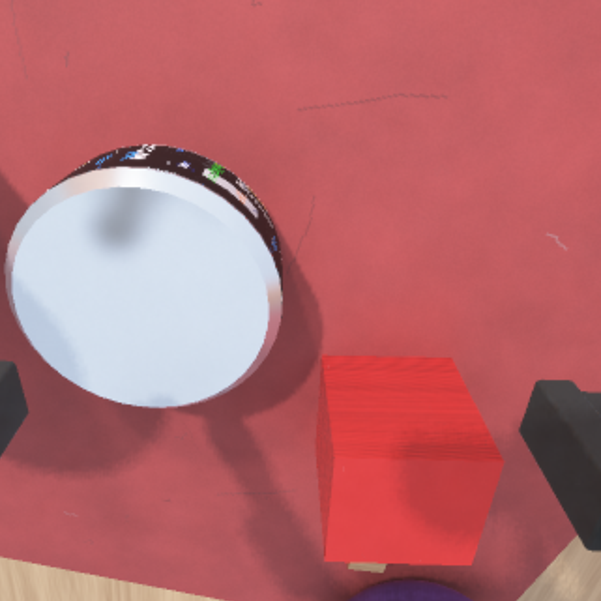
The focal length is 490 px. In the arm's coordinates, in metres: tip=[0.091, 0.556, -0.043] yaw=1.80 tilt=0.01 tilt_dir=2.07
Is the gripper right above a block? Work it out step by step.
Block: pixel (401, 461)
Spot straight below the gripper: (273, 293)
Error right in the picture ≈ 0.040 m
Error up in the picture ≈ -0.047 m
Picture right, in the arm's axes = (cos(yaw), sin(yaw)) = (cos(1.80), sin(1.80)) = (-0.227, 0.974)
Picture up, in the arm's axes = (-sin(yaw), cos(yaw)) = (-0.974, -0.227)
Move = error right · picture right + error up · picture up = 0.040 · (-0.227, 0.974) + (-0.047) · (-0.974, -0.227) = (0.037, 0.050) m
Goal = tip + move = (0.091, 0.556) + (0.037, 0.050) = (0.128, 0.606) m
Length of the move = √(0.037² + 0.050²) = 0.062 m
Lined up (within 0.02 m)? 0.062 ≥ 0.02, so no
